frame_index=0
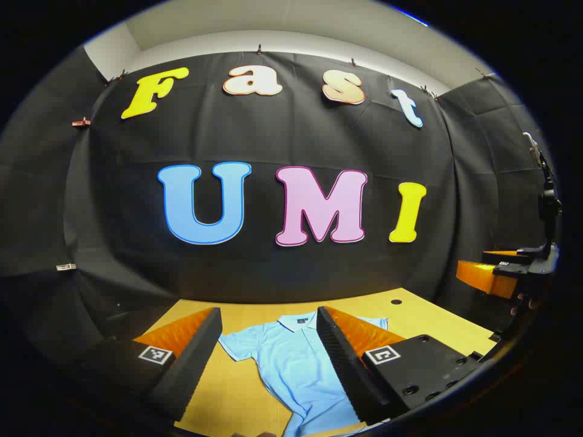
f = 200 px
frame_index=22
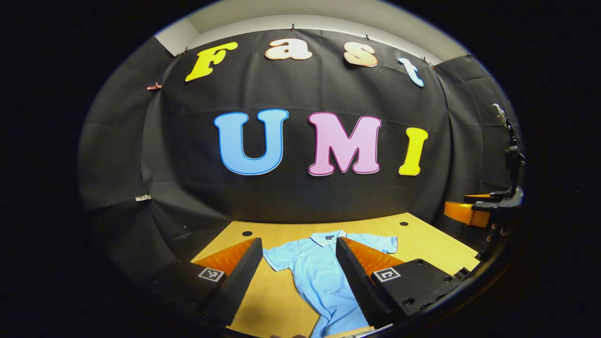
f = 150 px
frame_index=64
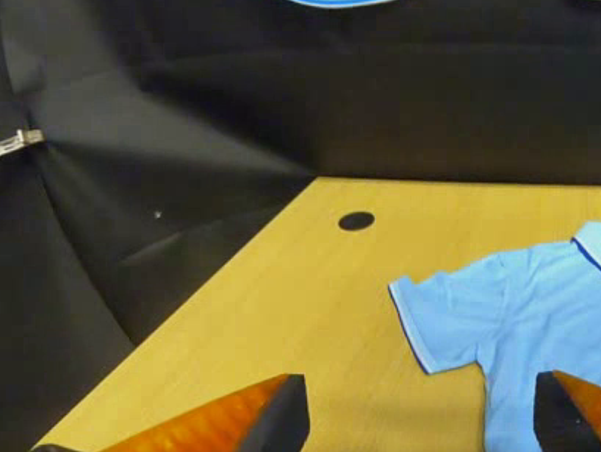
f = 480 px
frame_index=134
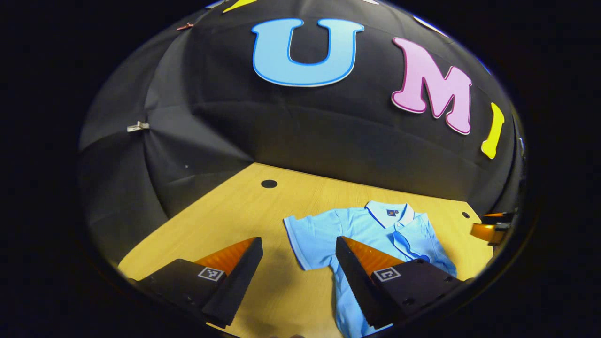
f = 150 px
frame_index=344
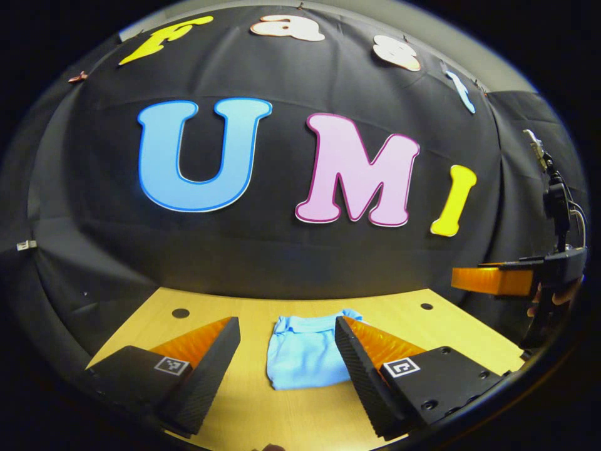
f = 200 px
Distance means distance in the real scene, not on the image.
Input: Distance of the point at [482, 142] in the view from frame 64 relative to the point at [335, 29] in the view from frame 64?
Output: 26.3 centimeters
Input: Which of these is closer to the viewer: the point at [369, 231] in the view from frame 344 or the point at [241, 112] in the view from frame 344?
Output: the point at [241, 112] in the view from frame 344
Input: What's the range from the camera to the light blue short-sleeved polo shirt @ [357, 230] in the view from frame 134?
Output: 32.0 centimeters
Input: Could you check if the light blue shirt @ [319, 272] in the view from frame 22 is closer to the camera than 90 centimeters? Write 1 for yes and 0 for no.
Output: 1
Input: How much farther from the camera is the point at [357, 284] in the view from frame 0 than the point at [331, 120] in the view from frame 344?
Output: 31.4 centimeters
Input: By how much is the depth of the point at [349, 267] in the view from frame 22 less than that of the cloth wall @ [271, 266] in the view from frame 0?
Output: 58.3 centimeters
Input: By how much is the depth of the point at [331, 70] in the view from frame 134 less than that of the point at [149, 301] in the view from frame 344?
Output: 13.3 centimeters
